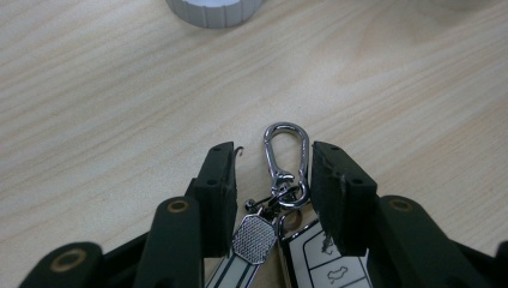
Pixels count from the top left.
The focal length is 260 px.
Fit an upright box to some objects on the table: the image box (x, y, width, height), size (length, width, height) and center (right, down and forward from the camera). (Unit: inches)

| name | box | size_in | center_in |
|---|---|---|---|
| silver carabiner keychain | [264, 122, 46, 87] | [1.4, 0.8, 0.6] | [0.6, 0.4, 4.7] |

